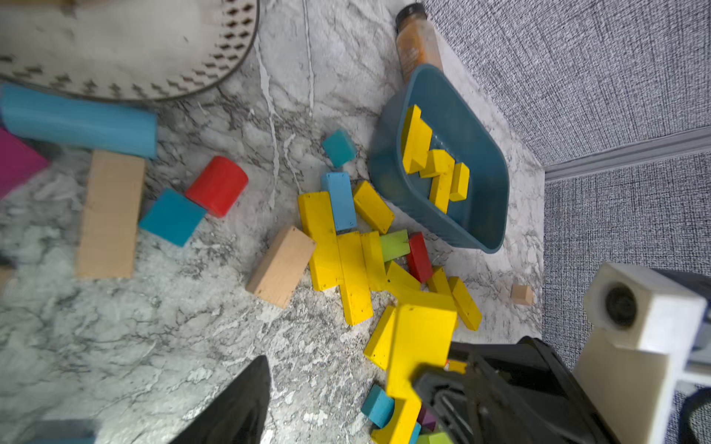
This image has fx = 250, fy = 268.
<question>What distance separates point (488, 138) from point (87, 423)?
A) 926 mm
B) 475 mm</question>
<answer>B</answer>
<question>Between point (570, 339) and point (126, 209), what's closest to the camera?
A) point (126, 209)
B) point (570, 339)</question>
<answer>A</answer>
<question>I want to know how far point (488, 138) is from the camera.
A) 1074 mm
B) 216 mm
C) 629 mm
D) 368 mm</question>
<answer>D</answer>
<question>Is point (87, 423) less than 370 mm away from where the picture was taken?
A) No
B) Yes</question>
<answer>B</answer>
